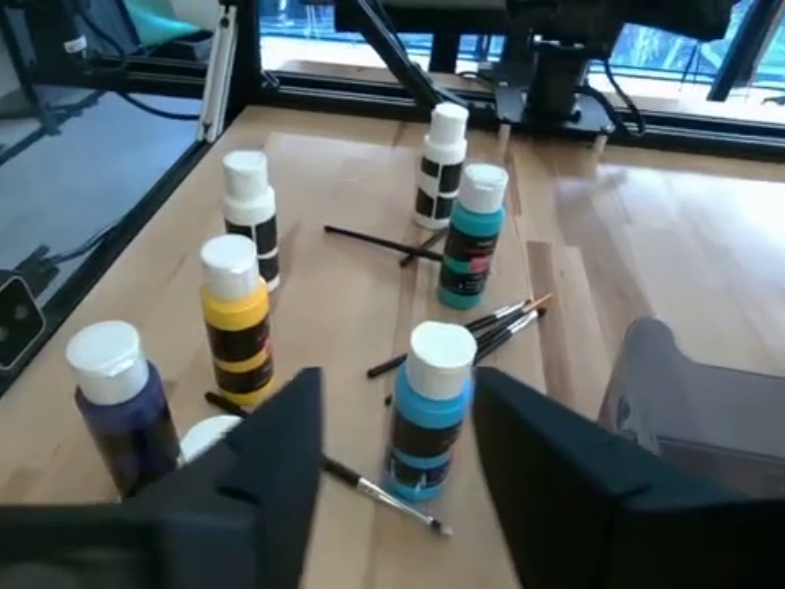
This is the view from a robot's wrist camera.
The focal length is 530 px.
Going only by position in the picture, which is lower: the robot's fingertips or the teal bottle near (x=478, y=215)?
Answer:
The robot's fingertips are lower in the picture.
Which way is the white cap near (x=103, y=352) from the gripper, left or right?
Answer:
Hmm, left.
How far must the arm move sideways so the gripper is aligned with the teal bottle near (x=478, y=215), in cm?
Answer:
Just about 6.6 centimetres to the right.
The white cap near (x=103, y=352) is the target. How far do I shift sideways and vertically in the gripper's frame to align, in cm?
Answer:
It's 10.8 centimetres to the left and 3.6 centimetres down in the gripper's frame.
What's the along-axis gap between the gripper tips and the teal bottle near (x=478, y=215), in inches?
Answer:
I'd say 9.2 inches.
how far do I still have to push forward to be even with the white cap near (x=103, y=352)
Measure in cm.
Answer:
That'd be 8.5 centimetres.
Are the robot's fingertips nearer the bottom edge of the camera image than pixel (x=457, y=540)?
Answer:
No.
